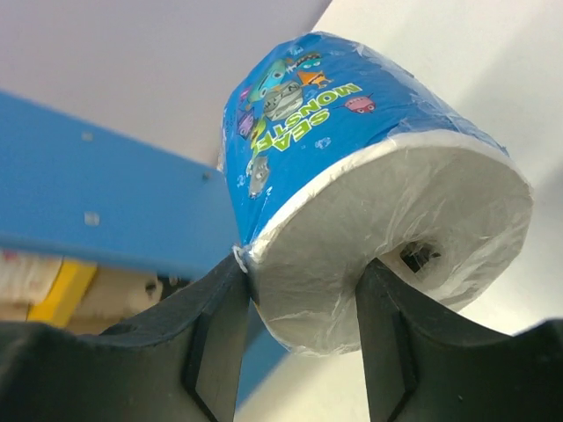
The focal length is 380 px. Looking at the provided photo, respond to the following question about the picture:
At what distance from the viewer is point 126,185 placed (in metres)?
0.330

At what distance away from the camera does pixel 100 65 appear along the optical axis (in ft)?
1.887

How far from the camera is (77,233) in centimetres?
27.8

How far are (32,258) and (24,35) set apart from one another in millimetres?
380

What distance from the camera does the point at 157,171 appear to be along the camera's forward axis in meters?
0.364

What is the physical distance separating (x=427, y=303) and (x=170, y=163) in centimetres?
33.5

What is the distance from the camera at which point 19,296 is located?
310mm

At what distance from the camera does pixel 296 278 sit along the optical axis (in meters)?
0.129

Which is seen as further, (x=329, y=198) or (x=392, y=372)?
(x=329, y=198)

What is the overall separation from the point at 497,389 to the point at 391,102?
0.098m

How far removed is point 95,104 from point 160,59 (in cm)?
12.4

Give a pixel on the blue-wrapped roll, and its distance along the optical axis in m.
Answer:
(354,176), 0.109 m

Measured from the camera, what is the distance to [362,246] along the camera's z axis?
0.412ft

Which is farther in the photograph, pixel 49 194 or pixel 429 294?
pixel 49 194

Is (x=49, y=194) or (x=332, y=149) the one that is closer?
(x=332, y=149)

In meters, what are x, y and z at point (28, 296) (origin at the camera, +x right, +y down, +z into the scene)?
(-0.198, 0.067, 0.313)

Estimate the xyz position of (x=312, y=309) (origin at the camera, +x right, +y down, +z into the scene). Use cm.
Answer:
(1.2, 3.6, 14.0)

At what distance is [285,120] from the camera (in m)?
0.135
